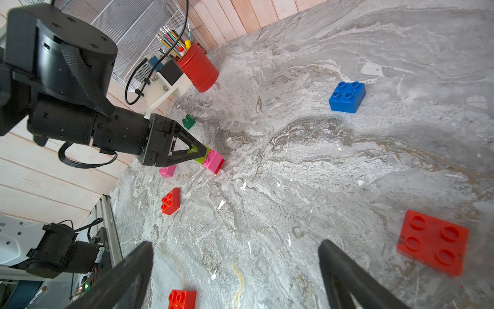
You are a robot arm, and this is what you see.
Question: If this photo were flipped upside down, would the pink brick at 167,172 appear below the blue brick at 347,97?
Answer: no

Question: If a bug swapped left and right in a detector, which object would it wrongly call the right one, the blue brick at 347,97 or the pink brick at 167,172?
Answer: the pink brick

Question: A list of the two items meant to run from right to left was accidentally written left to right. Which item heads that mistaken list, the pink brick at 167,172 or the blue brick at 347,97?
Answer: the pink brick

